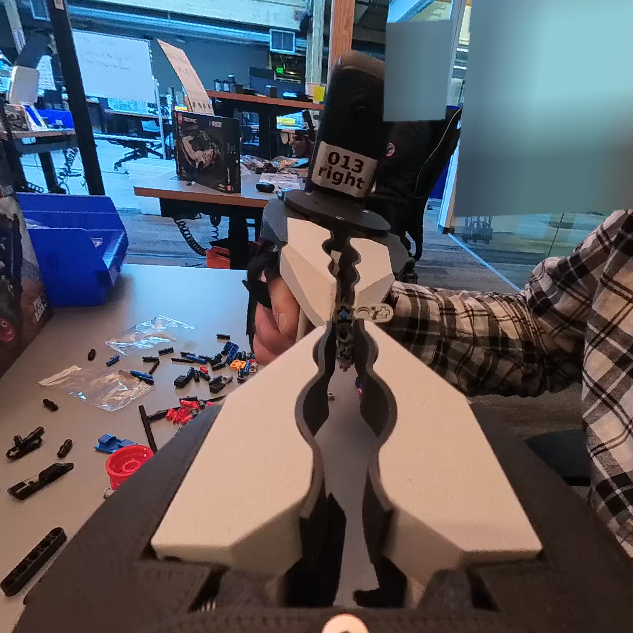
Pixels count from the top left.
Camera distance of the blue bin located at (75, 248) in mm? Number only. 518
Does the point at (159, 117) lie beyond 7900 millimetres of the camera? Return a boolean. false
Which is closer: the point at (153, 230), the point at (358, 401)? point at (358, 401)
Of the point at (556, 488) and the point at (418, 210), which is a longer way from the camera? point at (418, 210)
